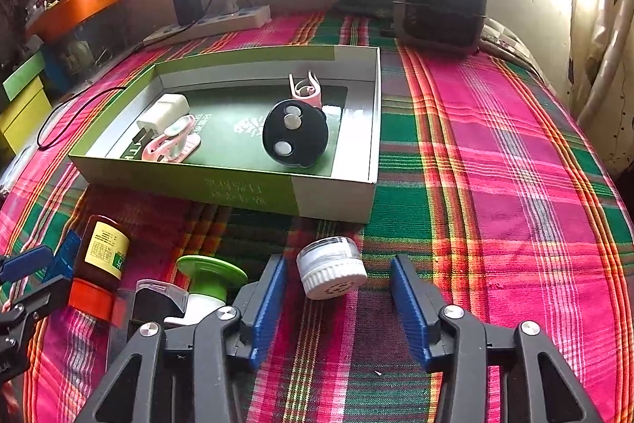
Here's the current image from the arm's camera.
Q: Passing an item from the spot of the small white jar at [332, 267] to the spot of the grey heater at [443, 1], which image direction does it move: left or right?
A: right
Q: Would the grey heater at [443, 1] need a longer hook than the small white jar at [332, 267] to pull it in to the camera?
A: yes
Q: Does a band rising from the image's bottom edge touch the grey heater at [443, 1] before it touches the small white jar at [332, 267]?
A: no
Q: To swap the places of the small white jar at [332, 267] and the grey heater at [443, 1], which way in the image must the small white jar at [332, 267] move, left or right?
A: right
